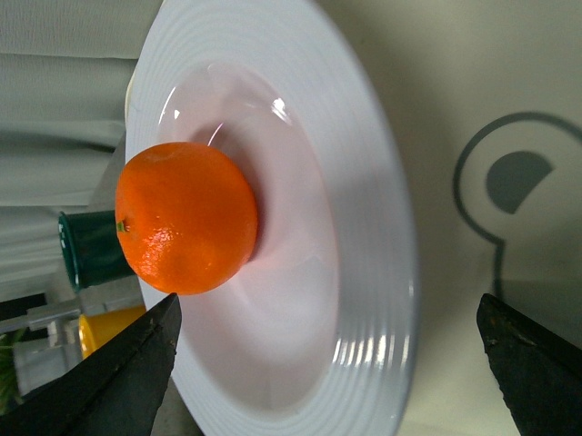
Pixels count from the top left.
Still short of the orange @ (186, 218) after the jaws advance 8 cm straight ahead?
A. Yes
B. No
B
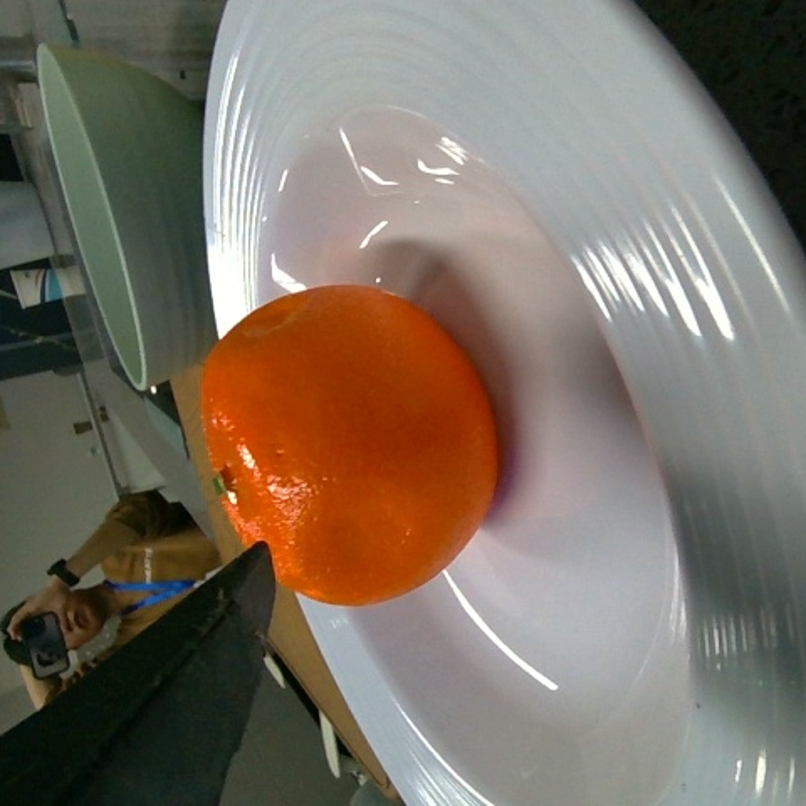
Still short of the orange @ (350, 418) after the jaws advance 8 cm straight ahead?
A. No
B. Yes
A
